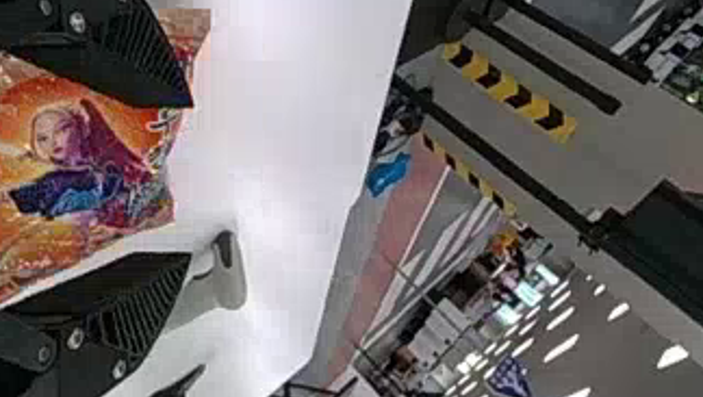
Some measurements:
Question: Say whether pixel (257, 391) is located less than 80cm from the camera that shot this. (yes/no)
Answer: No.

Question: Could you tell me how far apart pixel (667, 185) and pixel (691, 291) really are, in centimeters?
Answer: 33cm.

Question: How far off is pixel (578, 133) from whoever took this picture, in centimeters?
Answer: 230cm.

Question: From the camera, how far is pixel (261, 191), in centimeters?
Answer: 62cm.

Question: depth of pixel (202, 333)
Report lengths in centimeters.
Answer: 90cm.

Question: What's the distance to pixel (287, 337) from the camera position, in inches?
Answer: 54in.

